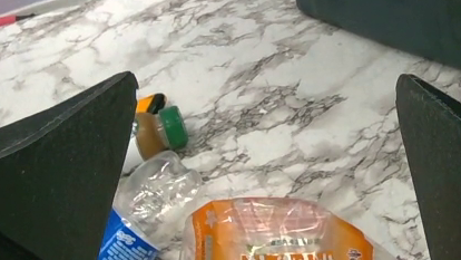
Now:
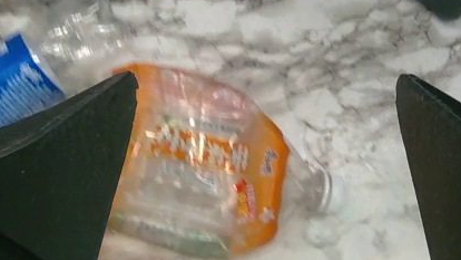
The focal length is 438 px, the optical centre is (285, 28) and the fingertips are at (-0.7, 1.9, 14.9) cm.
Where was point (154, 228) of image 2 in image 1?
out of view
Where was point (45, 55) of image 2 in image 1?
[135, 220]
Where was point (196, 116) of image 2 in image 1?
[276, 237]
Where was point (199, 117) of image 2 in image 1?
[279, 237]
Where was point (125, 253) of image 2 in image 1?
out of view
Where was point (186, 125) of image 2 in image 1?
[269, 248]
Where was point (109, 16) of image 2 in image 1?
[180, 168]
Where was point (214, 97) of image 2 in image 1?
[288, 214]
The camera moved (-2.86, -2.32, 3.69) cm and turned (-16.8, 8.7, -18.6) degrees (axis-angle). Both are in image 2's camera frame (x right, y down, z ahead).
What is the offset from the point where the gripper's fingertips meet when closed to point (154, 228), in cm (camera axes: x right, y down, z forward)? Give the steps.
In image 1: out of view, so can't triangulate
Estimated depth ≈ 27.4 cm
Right of the camera = (x - centre x) × depth / focal length = (154 - 285) × 27.4 / 438 = -8.2 cm
Down from the camera = (y - centre y) × depth / focal length = (228 - 28) × 27.4 / 438 = 12.5 cm
Offset = (right, down, depth) - fingertips = (-8.2, 12.5, 27.4) - (-0.7, 1.9, 14.9) = (-7.5, 10.6, 12.5) cm
Between the fingers? no
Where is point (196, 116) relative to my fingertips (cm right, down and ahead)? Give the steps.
In image 1: (276, 237)
Lens distortion: small
Corrected for the turn = (276, 237) rotated by (16.8, -8.7, 18.6) degrees = (170, 77)
Parallax in y = 77 - 116 = -39 px
Pixels from centre = 77 - 28 = 49 px
Depth = (focal length × move down - pixels from centre × move ahead) / parallax = (438 × (-2.32) - 49 × 3.69) / (-39) = (-1016.16 - 180.81) / (-39) = -1196.97 / (-39) = 30.7 cm
Right of the camera = (x - centre x) × depth / focal length = (196 - 285) × 30.7 / 438 = -6.2 cm
Down from the camera = (y - centre y) × depth / focal length = (116 - 28) × 30.7 / 438 = 6.2 cm
Offset = (right, down, depth) - fingertips = (-6.2, 6.2, 30.7) - (-0.7, 1.9, 14.9) = (-5.5, 4.3, 15.8) cm
Between the fingers? no
